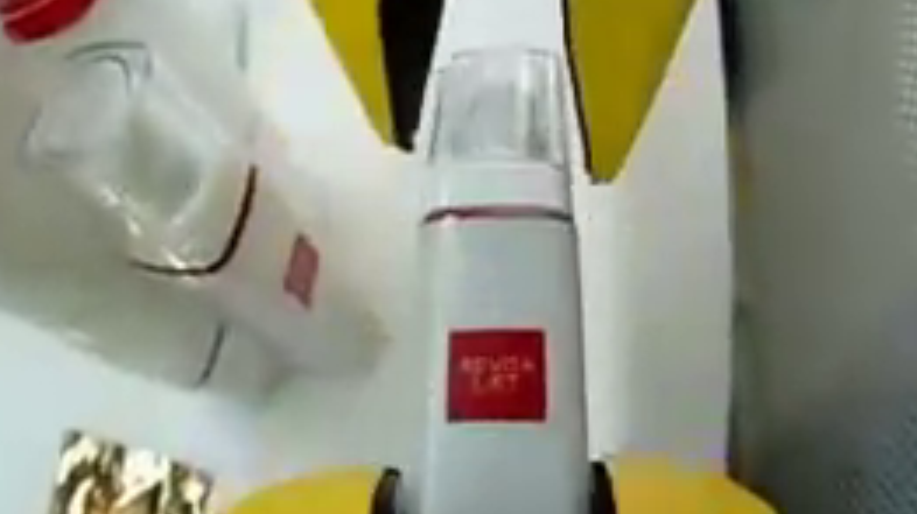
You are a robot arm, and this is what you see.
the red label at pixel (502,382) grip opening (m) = 0.015
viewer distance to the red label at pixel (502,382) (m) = 0.110
